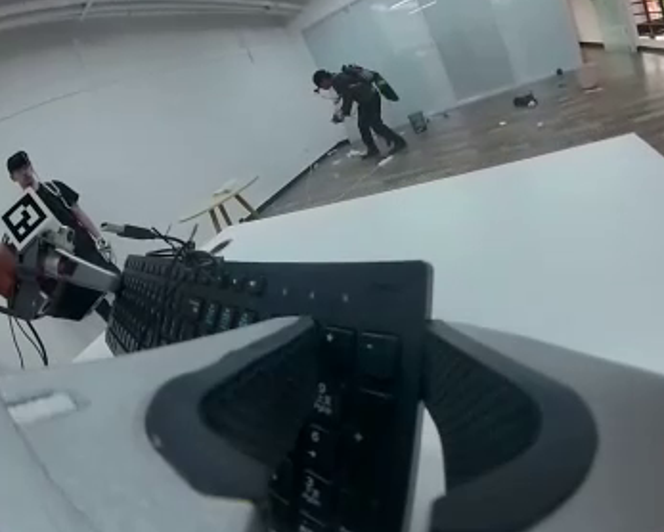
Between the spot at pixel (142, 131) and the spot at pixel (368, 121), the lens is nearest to the spot at pixel (142, 131).
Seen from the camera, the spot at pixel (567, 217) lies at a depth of 21 cm.
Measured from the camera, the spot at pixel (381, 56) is 367 cm away.
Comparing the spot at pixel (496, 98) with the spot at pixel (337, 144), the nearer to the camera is the spot at pixel (496, 98).
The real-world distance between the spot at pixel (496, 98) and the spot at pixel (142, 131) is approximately 436 cm.
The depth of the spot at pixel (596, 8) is 215 cm.
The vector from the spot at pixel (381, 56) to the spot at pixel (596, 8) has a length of 371 cm.
